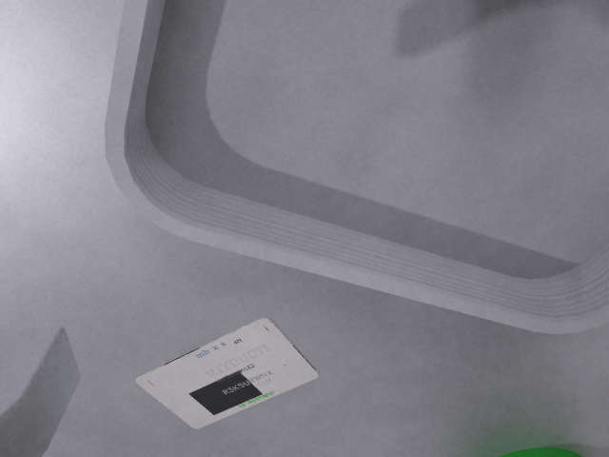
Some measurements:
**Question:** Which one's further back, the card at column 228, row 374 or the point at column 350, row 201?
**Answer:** The card at column 228, row 374 is deeper.

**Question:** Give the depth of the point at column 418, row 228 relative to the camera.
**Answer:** 21.6 cm from the camera.

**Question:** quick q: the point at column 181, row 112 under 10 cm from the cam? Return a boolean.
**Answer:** false

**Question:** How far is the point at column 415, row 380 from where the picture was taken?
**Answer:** That's 27.7 cm.

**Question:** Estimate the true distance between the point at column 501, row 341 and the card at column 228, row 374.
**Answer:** Best guess: 14.7 cm.

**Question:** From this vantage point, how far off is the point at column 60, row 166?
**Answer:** Maybe 19.6 cm.

